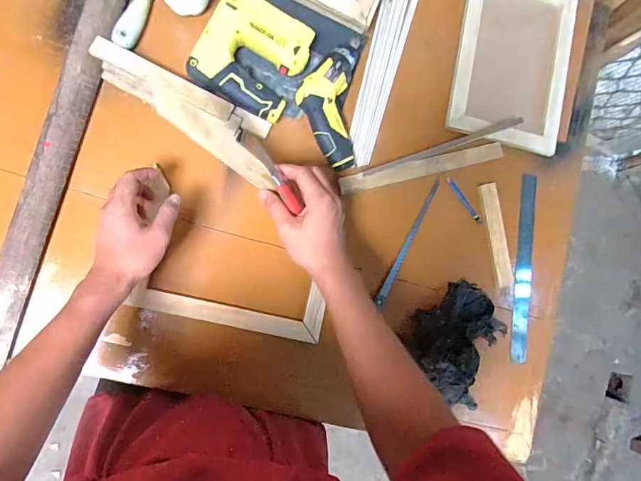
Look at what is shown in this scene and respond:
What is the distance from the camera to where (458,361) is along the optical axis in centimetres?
60.2

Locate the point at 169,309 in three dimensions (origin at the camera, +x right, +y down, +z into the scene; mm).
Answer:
(-222, 101, 564)

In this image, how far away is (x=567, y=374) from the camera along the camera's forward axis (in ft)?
5.73

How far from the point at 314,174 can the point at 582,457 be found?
1.86 metres

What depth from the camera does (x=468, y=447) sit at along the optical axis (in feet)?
1.16

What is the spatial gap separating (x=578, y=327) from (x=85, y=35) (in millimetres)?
1997

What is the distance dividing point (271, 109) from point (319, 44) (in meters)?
0.15

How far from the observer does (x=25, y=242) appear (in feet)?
1.65

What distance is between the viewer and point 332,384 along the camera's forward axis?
607 millimetres

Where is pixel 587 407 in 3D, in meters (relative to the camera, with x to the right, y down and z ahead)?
(1.076, 0.678, 1.718)

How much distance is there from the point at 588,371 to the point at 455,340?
1479 mm

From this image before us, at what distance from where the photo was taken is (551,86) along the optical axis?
724 mm

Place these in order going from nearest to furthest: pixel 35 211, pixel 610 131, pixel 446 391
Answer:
pixel 35 211 < pixel 446 391 < pixel 610 131

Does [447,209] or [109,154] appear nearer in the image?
[109,154]

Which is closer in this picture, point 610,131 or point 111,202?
point 111,202

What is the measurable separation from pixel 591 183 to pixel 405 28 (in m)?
1.45

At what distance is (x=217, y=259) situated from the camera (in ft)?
1.92

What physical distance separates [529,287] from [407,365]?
385 mm

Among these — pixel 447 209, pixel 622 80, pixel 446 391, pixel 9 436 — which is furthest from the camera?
pixel 622 80

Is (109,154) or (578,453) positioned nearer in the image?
(109,154)

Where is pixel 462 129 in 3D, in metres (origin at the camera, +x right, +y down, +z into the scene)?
(0.229, -0.182, 0.672)

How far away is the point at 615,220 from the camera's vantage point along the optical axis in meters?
1.77

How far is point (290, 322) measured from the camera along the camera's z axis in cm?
61.1
